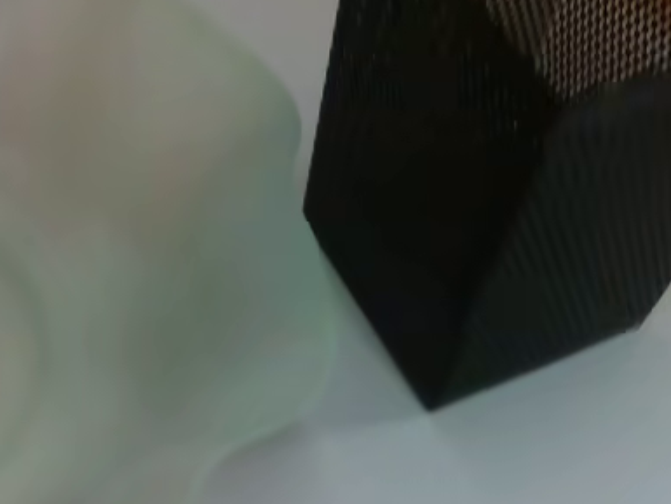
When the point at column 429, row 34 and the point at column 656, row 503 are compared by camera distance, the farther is the point at column 656, row 503.
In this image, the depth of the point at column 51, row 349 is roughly two hundred sixty-three millimetres.
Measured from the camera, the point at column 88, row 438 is two hundred fifty millimetres away.
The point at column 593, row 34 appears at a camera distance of two hundred sixty-six millimetres.
